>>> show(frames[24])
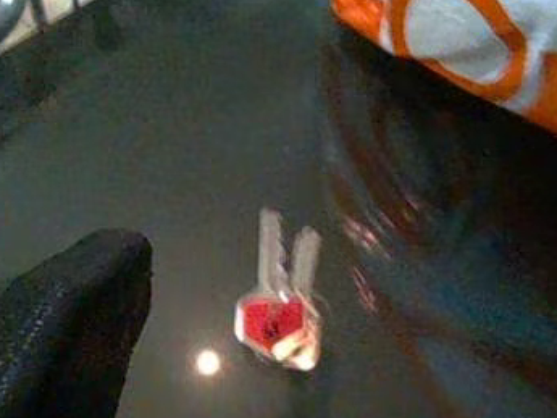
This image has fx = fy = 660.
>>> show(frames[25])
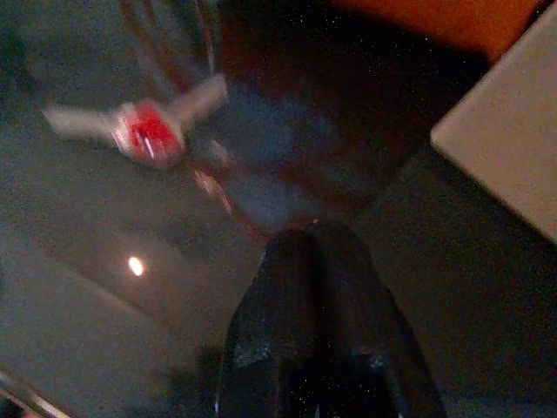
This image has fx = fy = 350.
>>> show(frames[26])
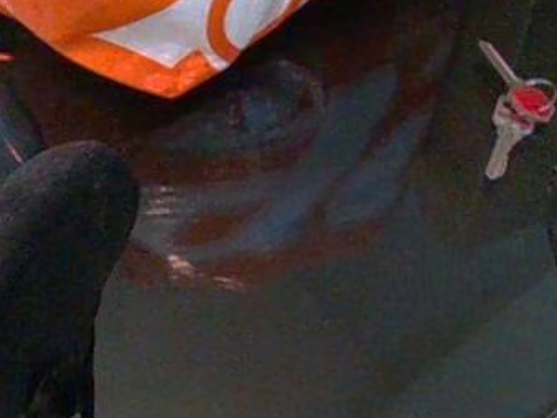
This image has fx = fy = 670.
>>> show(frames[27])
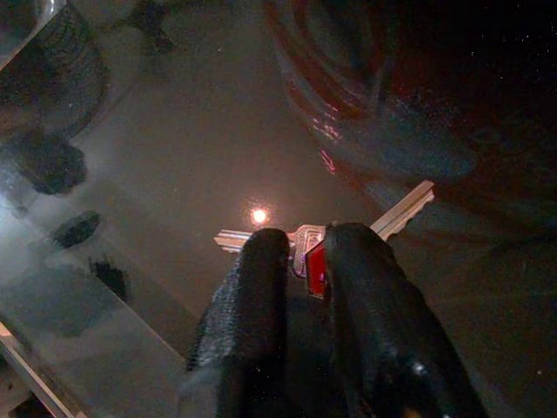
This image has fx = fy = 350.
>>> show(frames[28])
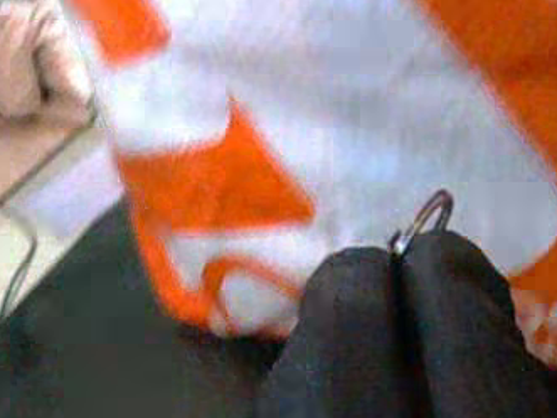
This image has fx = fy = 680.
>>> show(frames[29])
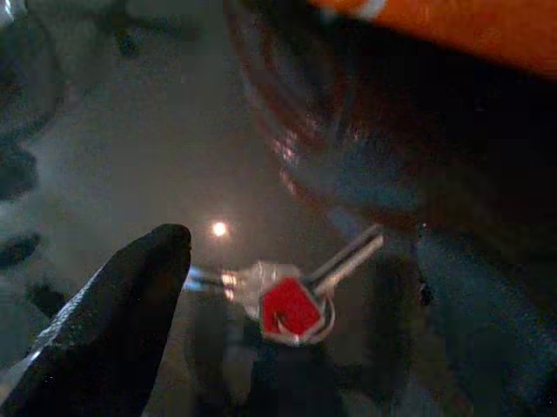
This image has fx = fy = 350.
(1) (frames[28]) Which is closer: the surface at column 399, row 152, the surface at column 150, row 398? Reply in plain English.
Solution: Looks like the surface at column 399, row 152.
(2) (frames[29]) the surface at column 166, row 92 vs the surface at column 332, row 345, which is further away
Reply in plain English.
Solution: My answer is the surface at column 166, row 92.
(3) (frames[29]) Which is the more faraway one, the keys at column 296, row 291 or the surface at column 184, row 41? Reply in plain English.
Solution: The farther one is the surface at column 184, row 41.
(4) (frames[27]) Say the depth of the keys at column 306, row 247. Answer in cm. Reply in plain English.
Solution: It's 11 centimeters away.
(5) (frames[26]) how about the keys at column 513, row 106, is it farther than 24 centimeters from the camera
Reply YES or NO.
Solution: YES
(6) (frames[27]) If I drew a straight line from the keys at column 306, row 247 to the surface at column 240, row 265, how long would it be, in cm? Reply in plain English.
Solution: About 4 centimeters apart.
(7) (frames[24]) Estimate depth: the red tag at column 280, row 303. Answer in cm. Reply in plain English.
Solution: The camera is 21 centimeters from the red tag at column 280, row 303.
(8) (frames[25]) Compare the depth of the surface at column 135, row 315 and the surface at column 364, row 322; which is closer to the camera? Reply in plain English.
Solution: The surface at column 364, row 322 sits closer.
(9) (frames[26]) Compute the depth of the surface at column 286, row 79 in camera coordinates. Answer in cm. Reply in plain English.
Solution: Approximately 34 centimeters.
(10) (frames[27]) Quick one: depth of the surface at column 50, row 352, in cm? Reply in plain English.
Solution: 14 centimeters.
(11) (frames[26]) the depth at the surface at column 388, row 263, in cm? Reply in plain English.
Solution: 29 centimeters from the camera.
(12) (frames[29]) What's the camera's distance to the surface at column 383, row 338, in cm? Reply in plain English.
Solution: Estimated at 12 centimeters.
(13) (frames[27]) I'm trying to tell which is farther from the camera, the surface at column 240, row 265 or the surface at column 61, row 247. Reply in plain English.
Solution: It would be the surface at column 61, row 247.
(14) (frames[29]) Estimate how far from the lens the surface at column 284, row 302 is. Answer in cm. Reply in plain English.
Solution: Approximately 12 centimeters.
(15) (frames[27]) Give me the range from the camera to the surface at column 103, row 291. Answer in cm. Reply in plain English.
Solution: The depth is 15 centimeters.
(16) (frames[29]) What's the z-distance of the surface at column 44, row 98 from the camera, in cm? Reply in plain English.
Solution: Close to 19 centimeters.
